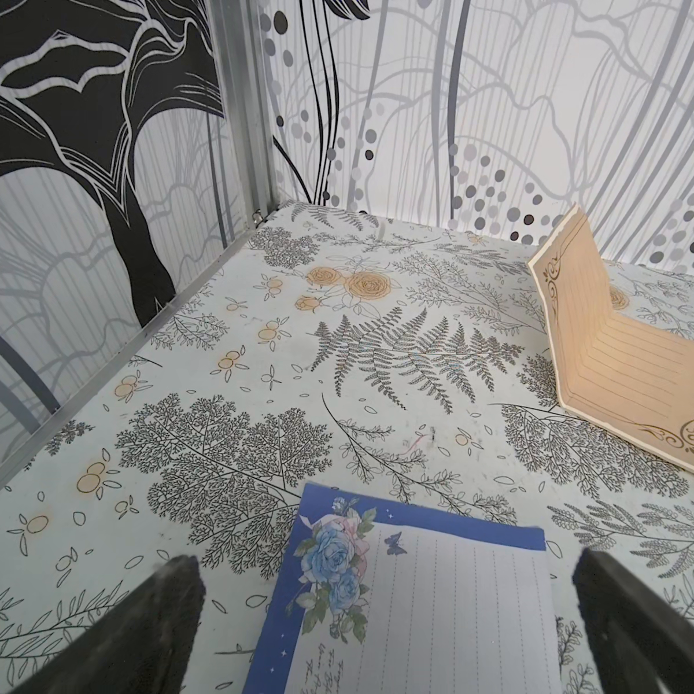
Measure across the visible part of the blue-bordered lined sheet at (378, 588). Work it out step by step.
Physical size ≈ 12.5 cm
Endpoints: (275, 588), (549, 588)
Size in the image = 549 - 275 = 274 px
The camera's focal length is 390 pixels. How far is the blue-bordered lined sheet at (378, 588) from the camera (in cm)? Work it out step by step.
Distance from the camera = focal length * physical size / size in the image = 390 * 12.5 / 274 = 17.8 cm
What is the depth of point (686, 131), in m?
0.355
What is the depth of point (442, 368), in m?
0.280
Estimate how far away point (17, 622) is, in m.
0.162
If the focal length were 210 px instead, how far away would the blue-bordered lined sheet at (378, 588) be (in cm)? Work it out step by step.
Distance from the camera = focal length * physical size / size in the image = 210 * 12.5 / 274 = 9.6 cm
